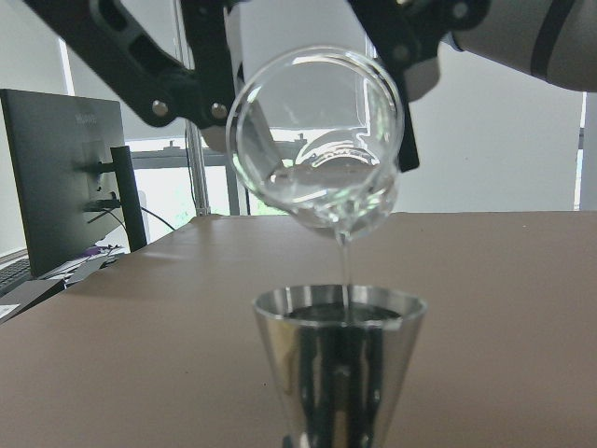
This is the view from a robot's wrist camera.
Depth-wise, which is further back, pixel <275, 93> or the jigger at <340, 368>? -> Pixel <275, 93>.
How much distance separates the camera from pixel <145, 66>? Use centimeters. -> About 13.9 centimeters.
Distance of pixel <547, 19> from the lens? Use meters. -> About 0.233 meters.
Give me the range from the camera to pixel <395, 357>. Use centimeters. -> About 10.9 centimeters.
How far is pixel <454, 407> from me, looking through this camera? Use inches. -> About 15.8 inches.
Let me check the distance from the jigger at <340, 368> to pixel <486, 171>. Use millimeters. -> About 2255 millimeters.
